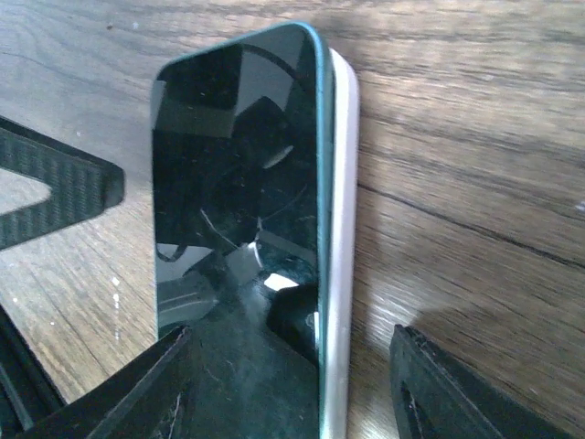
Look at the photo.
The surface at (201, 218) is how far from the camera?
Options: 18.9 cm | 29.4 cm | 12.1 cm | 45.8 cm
12.1 cm
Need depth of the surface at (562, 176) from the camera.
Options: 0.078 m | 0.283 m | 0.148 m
0.078 m
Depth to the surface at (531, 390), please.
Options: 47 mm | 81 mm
81 mm
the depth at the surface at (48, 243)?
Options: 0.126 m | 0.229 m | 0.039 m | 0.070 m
0.229 m
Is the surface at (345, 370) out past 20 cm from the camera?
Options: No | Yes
No
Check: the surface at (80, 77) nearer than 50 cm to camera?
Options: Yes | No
Yes
